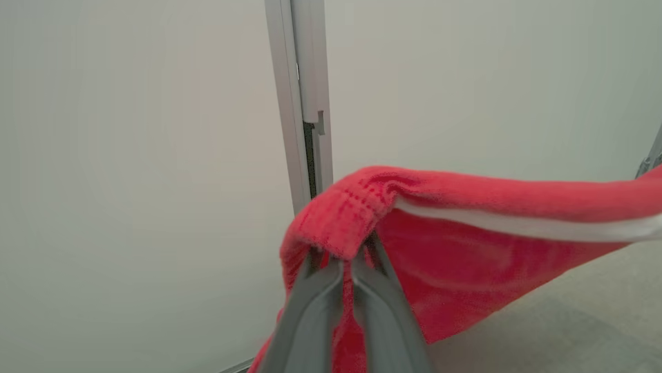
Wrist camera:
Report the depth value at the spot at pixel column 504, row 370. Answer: Approximately 24.6 centimetres.
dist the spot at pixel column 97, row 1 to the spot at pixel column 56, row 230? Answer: Approximately 25.5 centimetres.
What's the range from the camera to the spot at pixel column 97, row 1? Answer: Approximately 33.7 centimetres.
